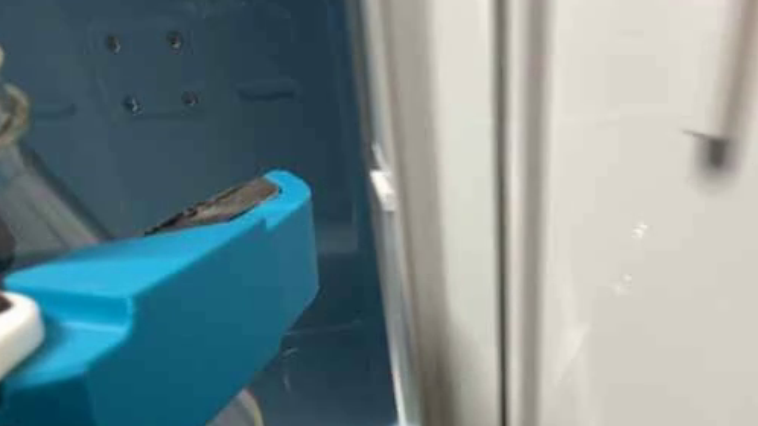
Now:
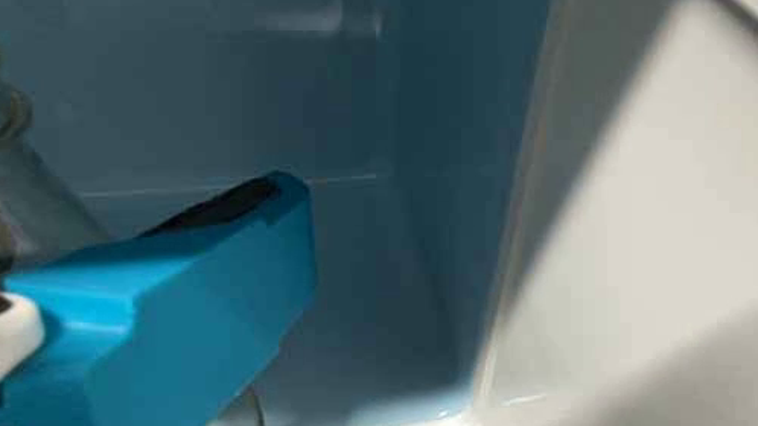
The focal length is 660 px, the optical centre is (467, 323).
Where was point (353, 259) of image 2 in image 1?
[339, 364]
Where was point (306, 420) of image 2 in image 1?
out of view
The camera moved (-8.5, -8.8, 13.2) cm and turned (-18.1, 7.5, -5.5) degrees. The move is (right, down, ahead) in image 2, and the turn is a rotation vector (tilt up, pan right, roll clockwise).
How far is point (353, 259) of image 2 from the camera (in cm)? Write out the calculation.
Match in image 1: (339, 364)
Lens distortion: small
Without the rotation = (339, 364) rotated by (18.1, -7.5, 5.5) degrees = (247, 131)
Disparity in y = 131 - 259 = -128 px
Pixels from centre = 131 - 323 = -192 px
Depth = (focal length * move down - pixels from centre * move ahead) / disparity = (660 * (-8.8) - (-192) * 13.2) / (-128) = (-5808 - (-2534.4)) / (-128) = -3273.6 / (-128) = 25.6 cm
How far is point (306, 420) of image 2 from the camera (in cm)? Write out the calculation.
Match in image 1: out of view, so can't triangulate
Depth by eye ~ 20.8 cm
